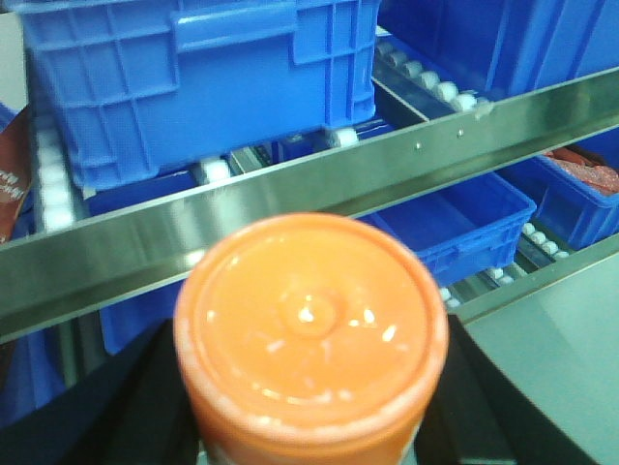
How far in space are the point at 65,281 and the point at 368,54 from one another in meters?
0.367

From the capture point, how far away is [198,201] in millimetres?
415

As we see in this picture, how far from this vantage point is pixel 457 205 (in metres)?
1.064

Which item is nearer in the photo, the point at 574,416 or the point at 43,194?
the point at 43,194

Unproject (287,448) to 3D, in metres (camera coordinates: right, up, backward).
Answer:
(-0.002, -0.038, -0.077)

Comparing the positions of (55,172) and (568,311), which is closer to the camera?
(55,172)

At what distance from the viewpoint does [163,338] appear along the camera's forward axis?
0.344 feet

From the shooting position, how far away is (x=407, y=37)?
75.4 cm

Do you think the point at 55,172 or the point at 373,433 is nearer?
the point at 373,433

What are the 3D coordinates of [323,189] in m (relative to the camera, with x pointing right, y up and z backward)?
(0.024, 0.021, -0.467)

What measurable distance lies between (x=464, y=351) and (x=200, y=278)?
5.5 centimetres

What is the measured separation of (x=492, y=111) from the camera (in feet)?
1.711

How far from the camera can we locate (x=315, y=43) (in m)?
0.474

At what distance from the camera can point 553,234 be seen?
110.8cm

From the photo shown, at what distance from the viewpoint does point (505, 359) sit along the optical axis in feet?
3.841

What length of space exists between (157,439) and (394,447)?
4.0 cm

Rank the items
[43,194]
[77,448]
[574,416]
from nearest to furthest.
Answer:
[77,448] < [43,194] < [574,416]

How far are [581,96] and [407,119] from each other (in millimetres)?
211

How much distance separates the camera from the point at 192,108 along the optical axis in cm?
46.2

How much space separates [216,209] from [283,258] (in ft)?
1.096

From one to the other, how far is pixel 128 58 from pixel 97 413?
382 mm

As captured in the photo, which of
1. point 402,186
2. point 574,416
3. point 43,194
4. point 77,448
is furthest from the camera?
point 574,416

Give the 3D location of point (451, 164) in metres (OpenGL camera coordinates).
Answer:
(0.170, 0.052, -0.538)
